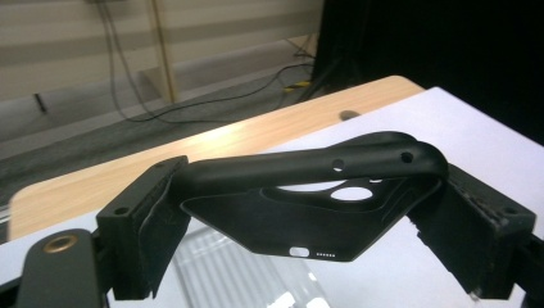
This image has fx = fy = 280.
Query: Kindly provide the distance between pixel (184,181) and pixel (288,64). [metres] Tell me briefly.
Result: Pixel (184,181) and pixel (288,64) sit about 2.13 m from each other.
Query: How much extra distance from the camera does pixel (288,64) have compared with pixel (267,108)? [metres] Tell me briefly.
Result: The depth of pixel (288,64) exceeds that of pixel (267,108) by 0.39 m.
Query: What's the depth to pixel (114,140)? [metres] Tell me briefly.
Result: Seen from the camera, pixel (114,140) lies at a depth of 1.40 m.
Query: What's the depth to pixel (220,122)? [metres] Tell me briefly.
Result: The range from the camera to pixel (220,122) is 1.58 m.
Query: Identify the one closer to the camera: pixel (353,281) or pixel (290,216). Tell me briefly.
Result: From the camera's viewpoint, the closer of pixel (353,281) and pixel (290,216) is pixel (290,216).
